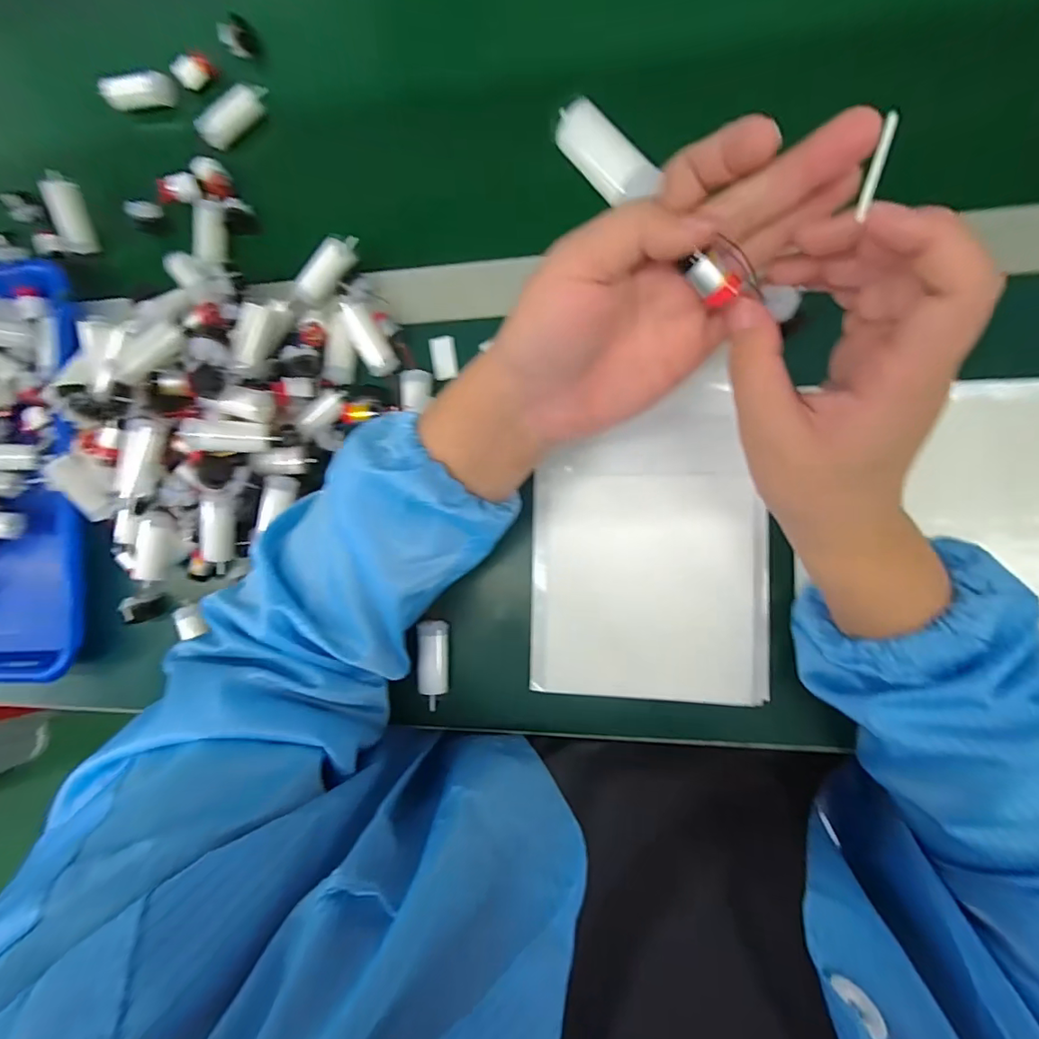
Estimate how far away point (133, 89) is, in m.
0.41
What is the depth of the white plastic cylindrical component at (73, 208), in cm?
42.3
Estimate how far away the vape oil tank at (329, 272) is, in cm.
37.2
